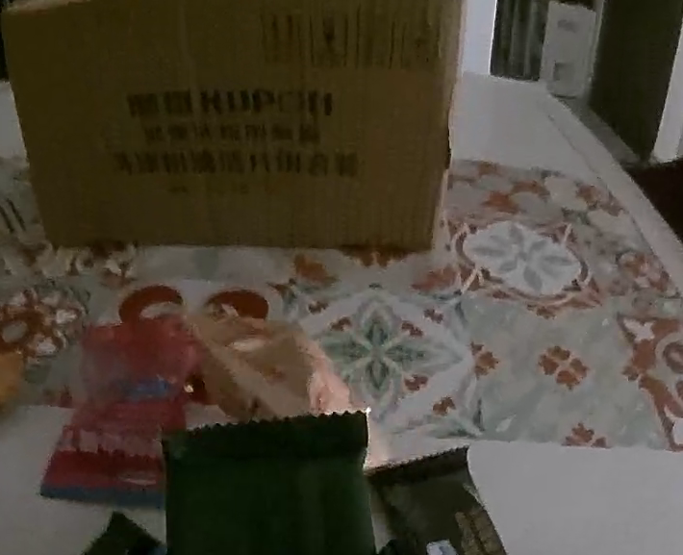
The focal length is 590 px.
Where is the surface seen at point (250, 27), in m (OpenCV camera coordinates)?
(-0.039, -0.119, 0.259)

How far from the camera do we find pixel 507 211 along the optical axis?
39.3 centimetres

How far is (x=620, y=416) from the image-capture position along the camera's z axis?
0.244 metres

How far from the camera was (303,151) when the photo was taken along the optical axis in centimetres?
29.8

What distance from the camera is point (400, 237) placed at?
1.082 ft

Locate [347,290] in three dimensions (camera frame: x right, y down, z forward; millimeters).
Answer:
(3, 6, 306)

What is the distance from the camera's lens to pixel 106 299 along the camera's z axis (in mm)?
291

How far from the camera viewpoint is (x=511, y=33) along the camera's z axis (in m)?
3.540

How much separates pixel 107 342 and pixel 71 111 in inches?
5.19

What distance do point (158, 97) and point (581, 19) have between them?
3485 mm

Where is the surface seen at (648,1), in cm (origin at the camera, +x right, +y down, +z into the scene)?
(156.5, -146.4, 249.4)

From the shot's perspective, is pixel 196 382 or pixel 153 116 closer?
pixel 196 382

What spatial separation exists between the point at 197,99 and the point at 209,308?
0.344ft

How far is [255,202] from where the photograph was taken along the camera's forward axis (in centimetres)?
31.6

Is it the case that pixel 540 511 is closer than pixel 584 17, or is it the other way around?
pixel 540 511

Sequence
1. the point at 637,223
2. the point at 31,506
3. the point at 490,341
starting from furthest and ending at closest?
the point at 637,223
the point at 490,341
the point at 31,506

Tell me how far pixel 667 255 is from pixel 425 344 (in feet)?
0.712

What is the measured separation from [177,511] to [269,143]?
21.7 cm

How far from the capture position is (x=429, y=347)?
27.3 cm

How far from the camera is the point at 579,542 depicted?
0.622 feet

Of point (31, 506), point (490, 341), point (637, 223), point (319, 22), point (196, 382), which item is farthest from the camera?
point (637, 223)

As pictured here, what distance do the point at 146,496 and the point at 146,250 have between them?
0.173 meters

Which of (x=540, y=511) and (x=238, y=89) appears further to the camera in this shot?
(x=238, y=89)
